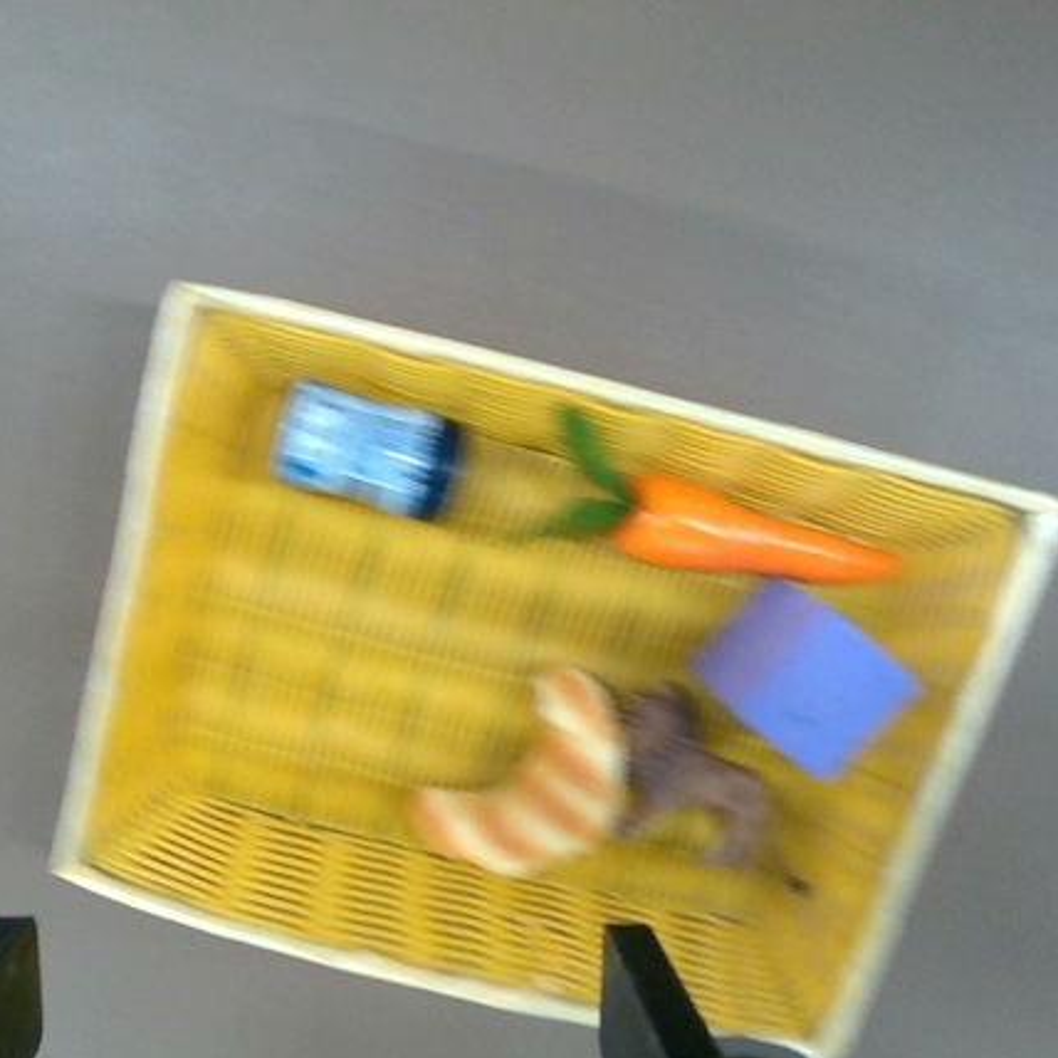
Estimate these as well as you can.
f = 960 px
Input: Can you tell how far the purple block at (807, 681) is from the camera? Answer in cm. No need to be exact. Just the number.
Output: 43
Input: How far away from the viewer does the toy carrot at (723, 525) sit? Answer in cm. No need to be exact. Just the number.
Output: 44
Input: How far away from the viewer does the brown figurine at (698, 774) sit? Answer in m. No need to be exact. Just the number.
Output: 0.47
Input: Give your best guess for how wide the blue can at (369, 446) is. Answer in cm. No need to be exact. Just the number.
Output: 4
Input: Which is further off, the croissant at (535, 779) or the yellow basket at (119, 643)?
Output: croissant
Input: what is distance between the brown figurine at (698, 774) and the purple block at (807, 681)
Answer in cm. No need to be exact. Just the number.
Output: 7
